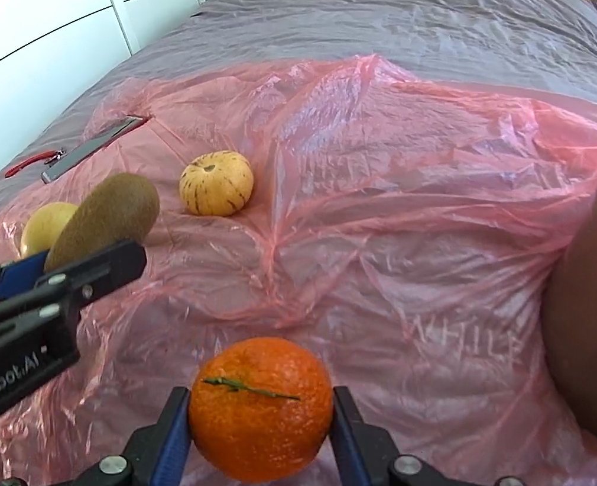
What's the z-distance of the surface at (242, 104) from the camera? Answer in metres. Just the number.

0.328

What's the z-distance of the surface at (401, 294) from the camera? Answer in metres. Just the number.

0.176

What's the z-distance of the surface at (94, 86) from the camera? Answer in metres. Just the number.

0.675

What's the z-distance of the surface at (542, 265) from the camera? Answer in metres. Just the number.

0.182

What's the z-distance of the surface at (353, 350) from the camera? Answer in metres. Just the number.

0.159

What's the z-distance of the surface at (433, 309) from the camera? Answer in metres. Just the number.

0.169

